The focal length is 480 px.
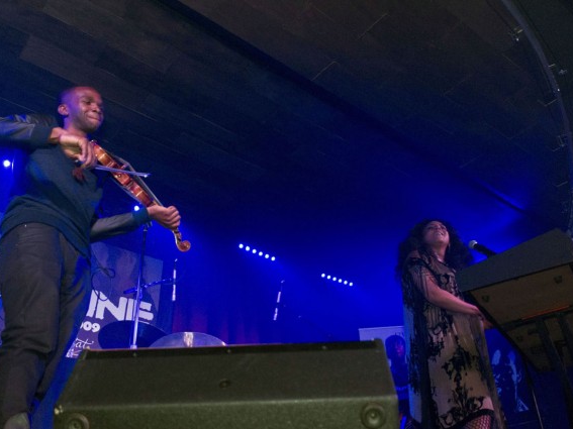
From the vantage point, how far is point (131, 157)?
4.69 m

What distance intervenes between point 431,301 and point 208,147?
2.86 metres

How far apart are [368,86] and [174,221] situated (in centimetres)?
231

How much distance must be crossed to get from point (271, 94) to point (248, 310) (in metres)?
3.12

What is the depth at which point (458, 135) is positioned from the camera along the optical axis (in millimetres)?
4464

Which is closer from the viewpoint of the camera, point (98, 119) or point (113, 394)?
point (113, 394)

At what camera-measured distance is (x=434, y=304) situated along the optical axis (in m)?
2.50

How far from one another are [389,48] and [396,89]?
417mm

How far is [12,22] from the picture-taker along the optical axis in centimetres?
341

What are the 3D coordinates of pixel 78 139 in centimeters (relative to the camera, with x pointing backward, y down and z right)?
(-191, -30, -84)

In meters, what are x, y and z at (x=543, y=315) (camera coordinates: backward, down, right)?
(-2.04, 0.43, 1.09)

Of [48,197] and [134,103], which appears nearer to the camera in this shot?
[48,197]

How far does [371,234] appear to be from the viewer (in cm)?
609

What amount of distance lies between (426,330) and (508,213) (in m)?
3.70

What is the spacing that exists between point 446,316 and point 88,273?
173 centimetres

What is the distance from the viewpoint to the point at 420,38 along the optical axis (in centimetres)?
358

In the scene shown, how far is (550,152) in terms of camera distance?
4.66m

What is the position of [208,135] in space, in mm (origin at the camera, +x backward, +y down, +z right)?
(-4477, -742, -733)

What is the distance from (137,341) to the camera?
3.54 m

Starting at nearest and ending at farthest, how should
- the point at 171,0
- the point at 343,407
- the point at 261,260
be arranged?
the point at 343,407 < the point at 171,0 < the point at 261,260

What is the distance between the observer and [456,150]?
15.2 ft

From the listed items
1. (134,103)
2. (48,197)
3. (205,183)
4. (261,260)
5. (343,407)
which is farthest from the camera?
(261,260)

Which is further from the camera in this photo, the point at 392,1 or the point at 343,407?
the point at 392,1
